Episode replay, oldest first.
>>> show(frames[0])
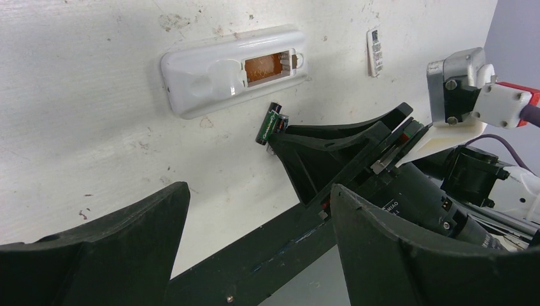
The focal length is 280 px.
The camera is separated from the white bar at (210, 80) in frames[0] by 20.1cm.
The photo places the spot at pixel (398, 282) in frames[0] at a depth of 7.1cm.
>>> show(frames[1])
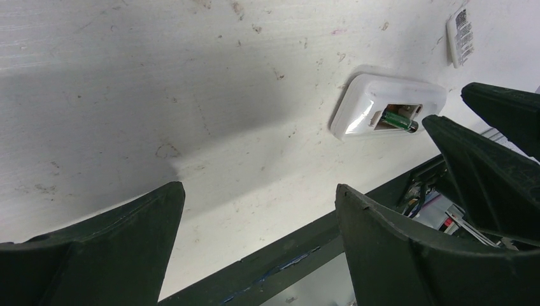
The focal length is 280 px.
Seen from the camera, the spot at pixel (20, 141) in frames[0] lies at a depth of 16.3cm.
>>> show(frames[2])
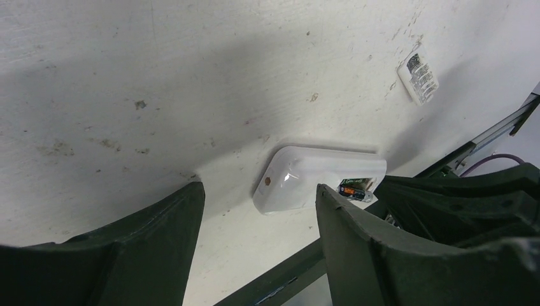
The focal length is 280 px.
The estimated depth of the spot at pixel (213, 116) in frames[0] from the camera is 23.8cm.
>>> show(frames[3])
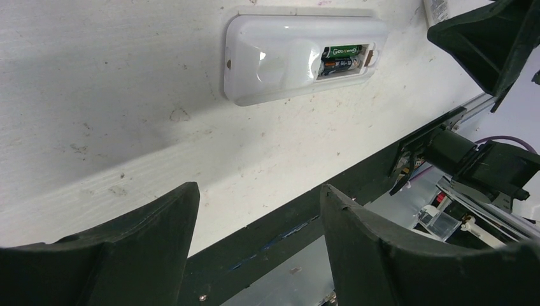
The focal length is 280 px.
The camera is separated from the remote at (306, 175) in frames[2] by 17.5cm.
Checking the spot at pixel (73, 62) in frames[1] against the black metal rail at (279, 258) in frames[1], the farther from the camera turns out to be the black metal rail at (279, 258) in frames[1].
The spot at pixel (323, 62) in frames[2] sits 14.7cm from the camera.
